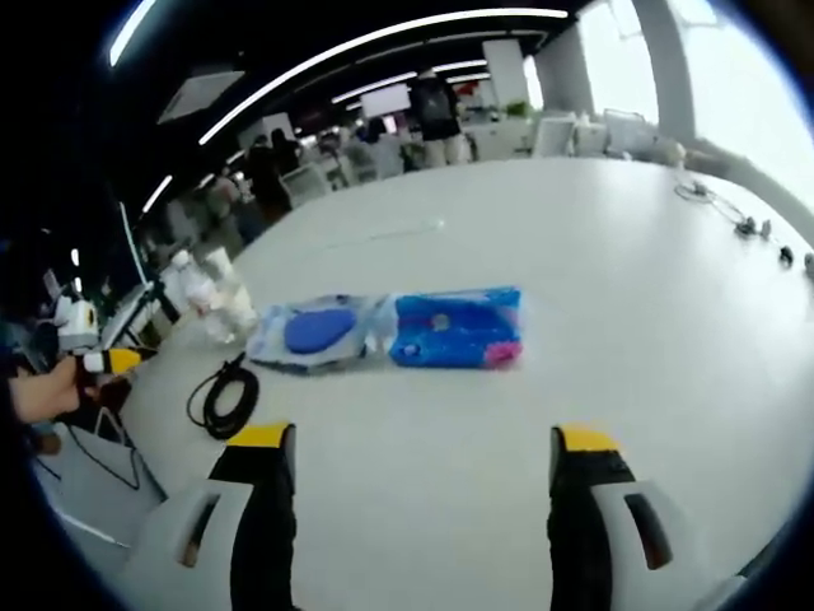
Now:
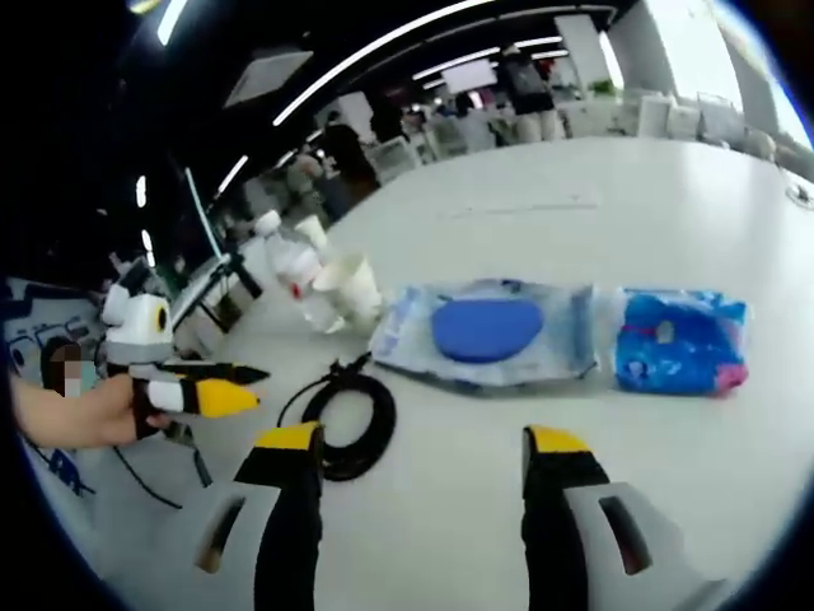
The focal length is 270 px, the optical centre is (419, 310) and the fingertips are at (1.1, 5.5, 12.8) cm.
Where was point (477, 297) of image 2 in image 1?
[318, 309]
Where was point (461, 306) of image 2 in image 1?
[305, 316]
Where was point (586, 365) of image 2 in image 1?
[361, 348]
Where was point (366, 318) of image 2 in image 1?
[245, 328]
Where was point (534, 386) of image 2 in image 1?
[341, 366]
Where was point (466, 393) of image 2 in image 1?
[299, 374]
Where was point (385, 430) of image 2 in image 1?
[251, 403]
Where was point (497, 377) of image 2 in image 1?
[314, 360]
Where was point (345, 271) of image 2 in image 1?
[230, 295]
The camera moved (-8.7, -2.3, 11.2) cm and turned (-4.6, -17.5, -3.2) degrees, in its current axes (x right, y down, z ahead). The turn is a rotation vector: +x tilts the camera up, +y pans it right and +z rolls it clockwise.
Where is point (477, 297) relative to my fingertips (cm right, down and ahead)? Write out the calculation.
In image 1: (318, 309)
Lens distortion: too large to triangulate
Depth: about 27.5 cm
Right of the camera = (x - centre x) * depth / focal length = (477 - 419) * 27.5 / 270 = 5.9 cm
Down from the camera = (y - centre y) * depth / focal length = (297 - 310) * 27.5 / 270 = -1.3 cm
From the fingertips = (right, down, depth) - fingertips = (5.9, -1.3, 27.5) - (1.1, 5.5, 12.8) = (4.8, -6.8, 14.7) cm
Between the fingers? no
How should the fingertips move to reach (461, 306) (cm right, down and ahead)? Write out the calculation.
In image 1: (305, 316)
Lens distortion: too large to triangulate
Depth: about 26.9 cm
Right of the camera = (x - centre x) * depth / focal length = (461 - 419) * 26.9 / 270 = 4.2 cm
Down from the camera = (y - centre y) * depth / focal length = (306 - 310) * 26.9 / 270 = -0.4 cm
From the fingertips = (right, down, depth) - fingertips = (4.2, -0.4, 26.9) - (1.1, 5.5, 12.8) = (3.1, -5.9, 14.1) cm
Between the fingers? no
